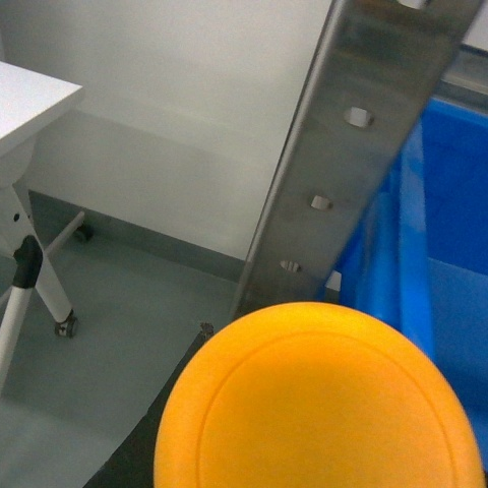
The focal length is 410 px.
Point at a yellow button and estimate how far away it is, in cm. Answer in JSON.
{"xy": [314, 398], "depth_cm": 7.2}
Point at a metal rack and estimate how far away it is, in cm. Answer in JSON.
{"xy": [340, 153], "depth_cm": 19.2}
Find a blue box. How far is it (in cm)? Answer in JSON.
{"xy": [472, 225], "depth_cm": 39.1}
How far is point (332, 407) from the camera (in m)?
0.072
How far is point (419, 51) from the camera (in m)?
0.158
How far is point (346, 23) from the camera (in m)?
0.156
